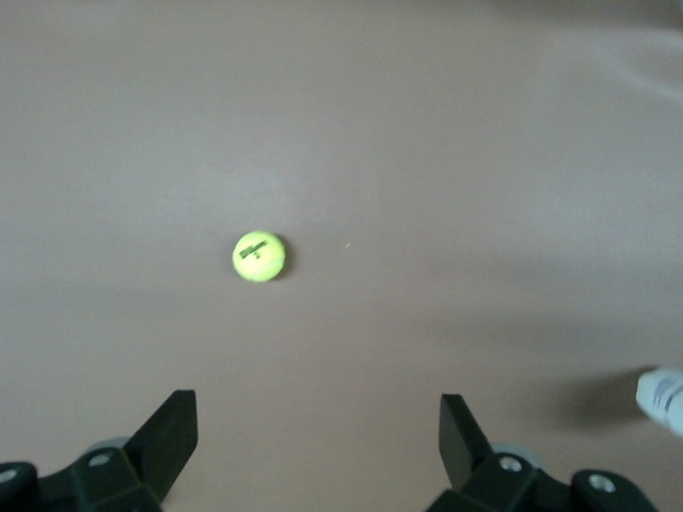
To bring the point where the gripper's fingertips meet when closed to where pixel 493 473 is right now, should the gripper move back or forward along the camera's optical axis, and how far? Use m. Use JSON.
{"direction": "back", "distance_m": 0.063}

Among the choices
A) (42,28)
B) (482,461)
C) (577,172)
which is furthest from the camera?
(42,28)

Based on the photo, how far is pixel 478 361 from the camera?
593 millimetres

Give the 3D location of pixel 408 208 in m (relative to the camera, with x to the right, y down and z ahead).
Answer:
(0.089, -0.073, 0.583)

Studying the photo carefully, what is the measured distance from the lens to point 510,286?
58.1cm

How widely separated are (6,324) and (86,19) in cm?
47.9

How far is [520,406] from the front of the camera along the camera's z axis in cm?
59.4

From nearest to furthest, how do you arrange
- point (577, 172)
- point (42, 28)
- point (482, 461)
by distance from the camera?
1. point (482, 461)
2. point (577, 172)
3. point (42, 28)

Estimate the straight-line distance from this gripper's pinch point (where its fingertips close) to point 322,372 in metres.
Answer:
0.46

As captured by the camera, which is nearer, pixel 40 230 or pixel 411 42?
pixel 411 42

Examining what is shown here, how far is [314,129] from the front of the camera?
0.58 m

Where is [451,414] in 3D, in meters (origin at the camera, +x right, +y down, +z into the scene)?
(0.035, 0.050, 0.133)

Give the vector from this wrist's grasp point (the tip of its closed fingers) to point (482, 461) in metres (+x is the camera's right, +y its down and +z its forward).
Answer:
(0.047, -0.008, -0.054)

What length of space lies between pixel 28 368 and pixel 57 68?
461 mm

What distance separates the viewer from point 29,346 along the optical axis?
643 mm

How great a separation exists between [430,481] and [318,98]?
582mm

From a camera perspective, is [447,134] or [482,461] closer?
[482,461]

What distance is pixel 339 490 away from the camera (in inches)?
24.58

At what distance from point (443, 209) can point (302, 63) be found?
11.20 inches

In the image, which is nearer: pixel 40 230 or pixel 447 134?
pixel 447 134

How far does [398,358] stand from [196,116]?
456mm

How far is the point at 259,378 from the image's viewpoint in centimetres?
61.9

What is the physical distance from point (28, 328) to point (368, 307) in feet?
1.75

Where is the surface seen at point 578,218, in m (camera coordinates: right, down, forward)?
(0.323, -0.059, 0.567)

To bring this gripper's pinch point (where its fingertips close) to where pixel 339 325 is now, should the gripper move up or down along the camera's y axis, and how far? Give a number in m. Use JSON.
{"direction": "down", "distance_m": 0.033}

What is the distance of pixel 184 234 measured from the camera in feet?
2.00

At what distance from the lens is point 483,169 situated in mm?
571
